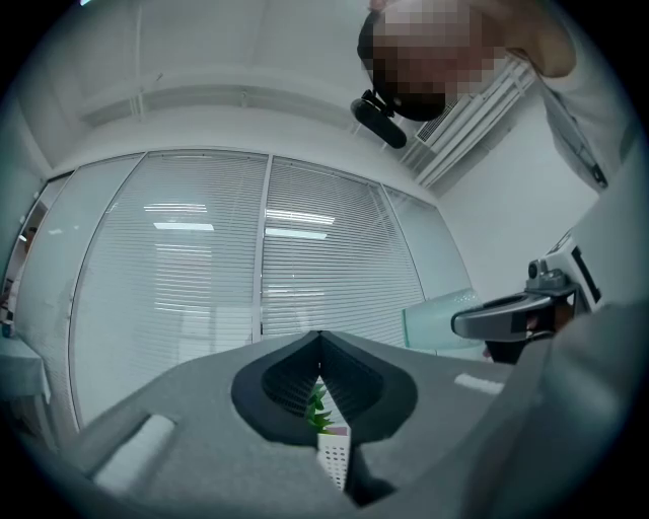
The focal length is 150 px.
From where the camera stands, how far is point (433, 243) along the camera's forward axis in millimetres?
1401

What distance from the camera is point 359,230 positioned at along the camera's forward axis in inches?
41.14

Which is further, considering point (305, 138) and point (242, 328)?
point (305, 138)

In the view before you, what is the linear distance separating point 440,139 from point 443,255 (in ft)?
4.80

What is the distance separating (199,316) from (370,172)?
6.122 ft

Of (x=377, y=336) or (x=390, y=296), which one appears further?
(x=390, y=296)

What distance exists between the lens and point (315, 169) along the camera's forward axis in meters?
1.19

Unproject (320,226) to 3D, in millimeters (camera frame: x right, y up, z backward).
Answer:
(-21, 201, -932)

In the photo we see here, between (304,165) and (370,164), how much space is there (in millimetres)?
936

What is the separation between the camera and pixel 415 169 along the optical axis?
7.110 ft

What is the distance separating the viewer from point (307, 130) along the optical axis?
1.51m

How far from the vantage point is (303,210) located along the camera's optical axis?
942 millimetres

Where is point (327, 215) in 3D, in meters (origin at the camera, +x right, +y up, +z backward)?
(0.018, 0.291, -0.996)

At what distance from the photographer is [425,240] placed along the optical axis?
135.2 centimetres

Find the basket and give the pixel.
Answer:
(334, 459)

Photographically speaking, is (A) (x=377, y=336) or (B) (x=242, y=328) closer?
(B) (x=242, y=328)

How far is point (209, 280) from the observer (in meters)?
0.57

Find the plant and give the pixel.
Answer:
(318, 405)

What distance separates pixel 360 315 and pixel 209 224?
0.92 metres
